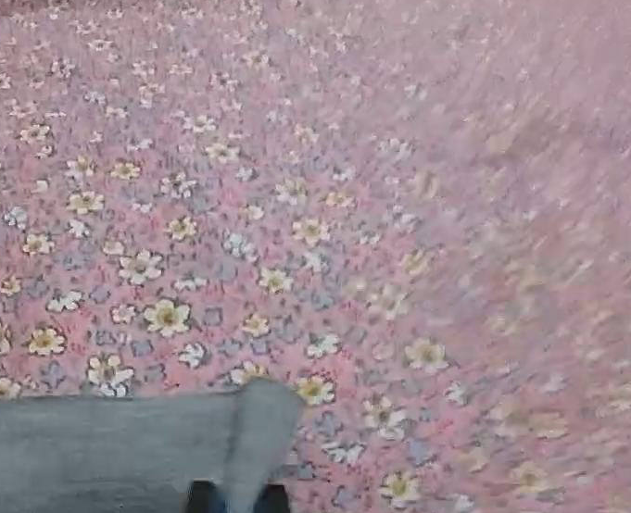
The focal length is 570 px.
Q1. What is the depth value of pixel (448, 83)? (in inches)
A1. 9.3 inches.

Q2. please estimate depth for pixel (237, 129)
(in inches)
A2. Maybe 7.5 inches.

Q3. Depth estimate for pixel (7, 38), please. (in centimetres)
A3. Its depth is about 21.8 centimetres.

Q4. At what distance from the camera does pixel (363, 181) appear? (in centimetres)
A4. About 18.3 centimetres.

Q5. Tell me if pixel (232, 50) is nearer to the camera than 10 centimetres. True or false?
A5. false

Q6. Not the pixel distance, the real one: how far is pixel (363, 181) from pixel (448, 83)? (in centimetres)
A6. roughly 8.5 centimetres

